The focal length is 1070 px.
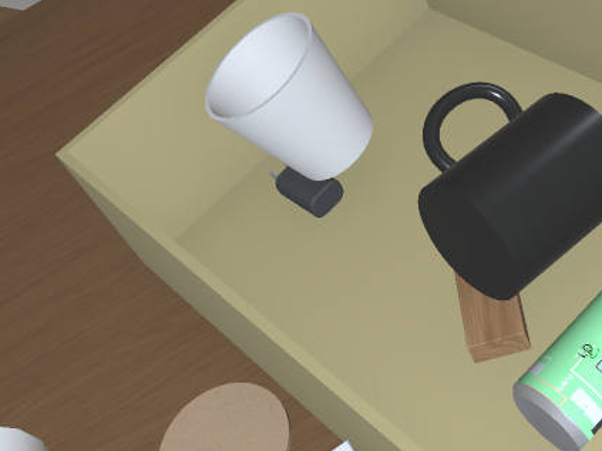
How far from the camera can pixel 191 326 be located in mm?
719

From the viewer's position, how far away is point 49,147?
90.4 centimetres

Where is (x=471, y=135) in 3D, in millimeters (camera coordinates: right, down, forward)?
(117, -61, 724)

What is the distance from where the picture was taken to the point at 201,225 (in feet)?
2.52

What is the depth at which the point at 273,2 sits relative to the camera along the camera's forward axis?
2.398 feet

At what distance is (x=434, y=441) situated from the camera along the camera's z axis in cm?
59.1

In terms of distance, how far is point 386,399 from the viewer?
2.035 feet

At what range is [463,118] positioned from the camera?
737 millimetres

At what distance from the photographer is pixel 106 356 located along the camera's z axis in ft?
2.40

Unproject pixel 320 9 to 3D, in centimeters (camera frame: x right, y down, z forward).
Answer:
(1.4, -15.4, 75.9)

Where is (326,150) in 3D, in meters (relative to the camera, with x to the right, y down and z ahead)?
(0.017, -0.049, 0.686)

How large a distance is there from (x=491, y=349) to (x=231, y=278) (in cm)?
20.2

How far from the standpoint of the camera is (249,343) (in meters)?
0.62

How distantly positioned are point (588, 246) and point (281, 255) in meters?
0.21
